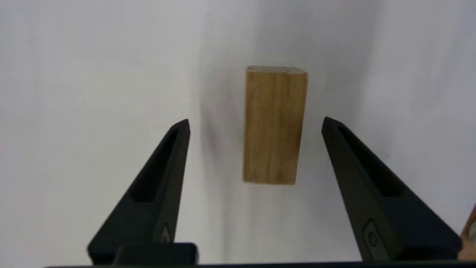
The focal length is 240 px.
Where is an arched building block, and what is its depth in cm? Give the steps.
Pixel: (275, 127)
Endpoints: (245, 124), (302, 127)
Apparent size = √((302 − 245)² + (127 − 124)²) = 57 px
True size ≈ 2.8 cm
Distance from the camera = focal length × true size / apparent size = 240 × 2.8 / 57 = 11.8 cm
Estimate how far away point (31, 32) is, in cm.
13.5
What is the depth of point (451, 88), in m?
0.131
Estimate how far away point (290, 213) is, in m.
0.169
